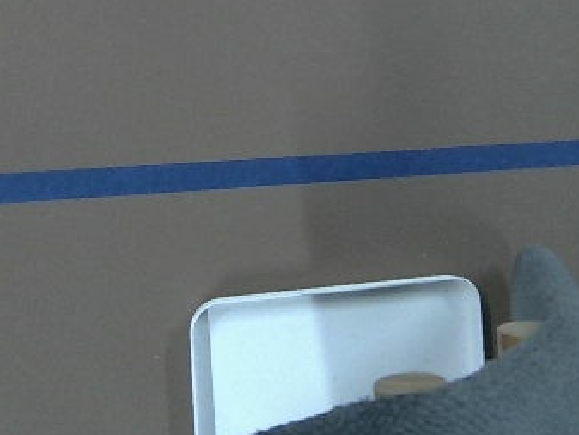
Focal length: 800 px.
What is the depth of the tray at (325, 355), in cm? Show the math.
Physical span ≈ 10.8 cm
Edge pixels: (192, 379), (480, 299)
Span in pixels = √((480 - 192)² + (379 - 299)²) = 299 px
Depth = focal length · physical span / span in pixels = 800 · 10.8 / 299 = 28.9 cm
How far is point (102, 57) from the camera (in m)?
0.274
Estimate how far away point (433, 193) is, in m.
0.299
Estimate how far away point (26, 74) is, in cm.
26.8
